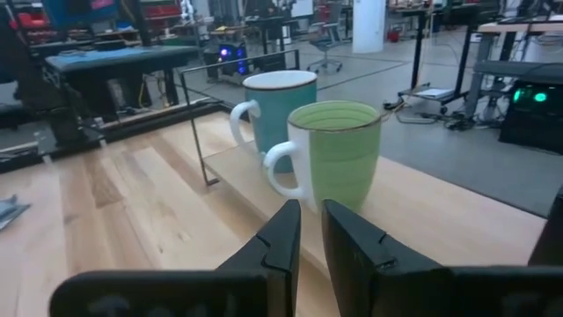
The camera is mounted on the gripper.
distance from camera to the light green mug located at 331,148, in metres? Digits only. 0.238
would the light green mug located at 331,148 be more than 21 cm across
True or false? False.
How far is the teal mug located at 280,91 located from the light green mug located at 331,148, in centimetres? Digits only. 11.9
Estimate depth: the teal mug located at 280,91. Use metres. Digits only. 0.326
